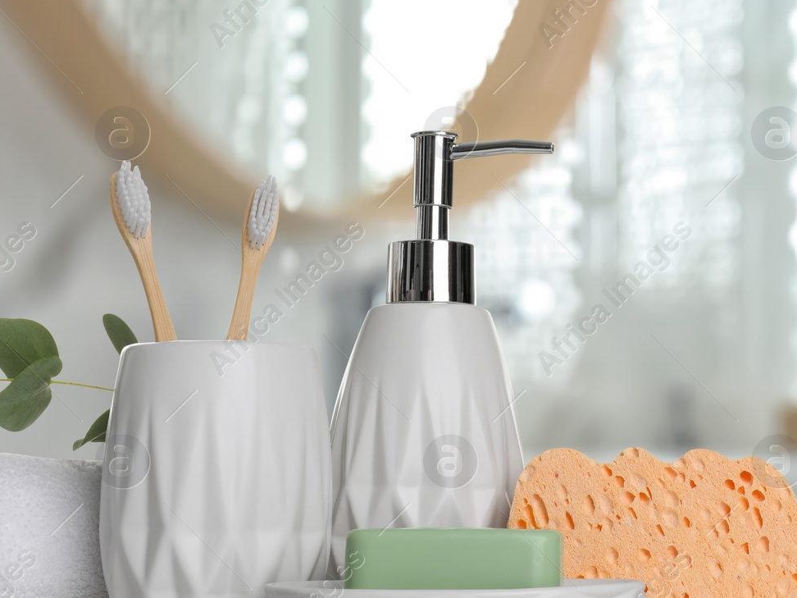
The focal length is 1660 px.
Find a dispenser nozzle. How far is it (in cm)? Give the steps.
Position in the image: (431, 206)
Endpoints: (415, 300), (466, 143)
Size in the image = sqrt((466 - 415)**2 + (300 - 143)**2) = 165 px
True size ~ 6.3 cm
Distance = focal length * true size / size in the image = 1660 * 6.3 / 165 = 63.4 cm
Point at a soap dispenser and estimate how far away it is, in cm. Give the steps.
Position in the image: (426, 379)
Endpoints: (411, 525), (454, 135)
Size in the image = sqrt((454 - 411)**2 + (525 - 135)**2) = 392 px
True size ~ 14.5 cm
Distance = focal length * true size / size in the image = 1660 * 14.5 / 392 = 61.4 cm
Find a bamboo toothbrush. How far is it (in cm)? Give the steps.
Position in the image: (140, 240)
Endpoints: (120, 165), (166, 340)
Size in the image = sqrt((166 - 120)**2 + (340 - 165)**2) = 181 px
True size ~ 6.6 cm
Distance = focal length * true size / size in the image = 1660 * 6.6 / 181 = 60.5 cm
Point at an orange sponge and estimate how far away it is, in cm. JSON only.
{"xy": [677, 536], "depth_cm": 59.9}
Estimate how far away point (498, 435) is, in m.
0.62
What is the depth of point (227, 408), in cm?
57.9
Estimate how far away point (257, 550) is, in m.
0.58
